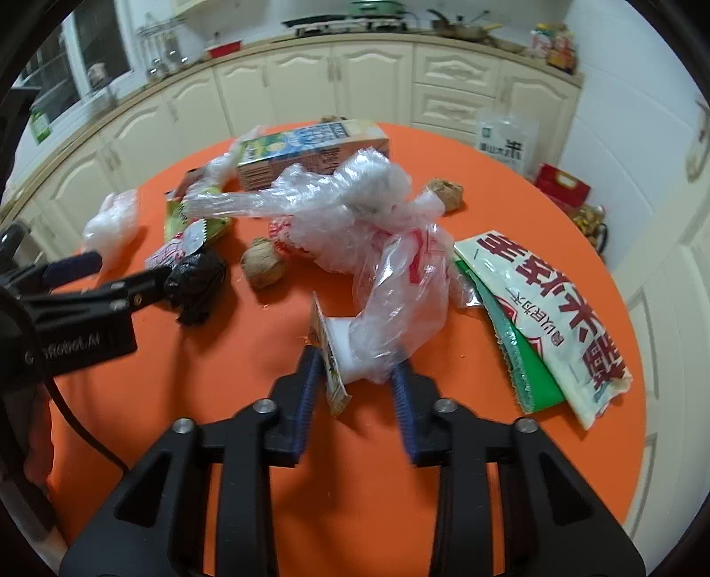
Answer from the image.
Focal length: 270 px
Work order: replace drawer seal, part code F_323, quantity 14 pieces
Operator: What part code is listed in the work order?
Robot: The part code listed is F_323.
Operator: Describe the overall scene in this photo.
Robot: A gripper reaches over a round table scattered with crumpled plastic bags, printed packets, a carton and some brown, walnut-like lumps. Another black robotic device is visible on the left. Behind the table is a kitchen with cream cabinets, a stove and hanging utensils.
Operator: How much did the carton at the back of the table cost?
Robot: Can't tell from the photo.
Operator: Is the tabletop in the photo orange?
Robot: Yes, the tabletop is orange.
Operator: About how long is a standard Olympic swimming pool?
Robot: A standard Olympic swimming pool is 50 metres long.
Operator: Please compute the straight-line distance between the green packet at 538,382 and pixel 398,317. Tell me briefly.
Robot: approx 7.3 centimetres
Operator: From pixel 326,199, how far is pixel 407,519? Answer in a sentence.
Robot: That's roughly 13.1 centimetres.
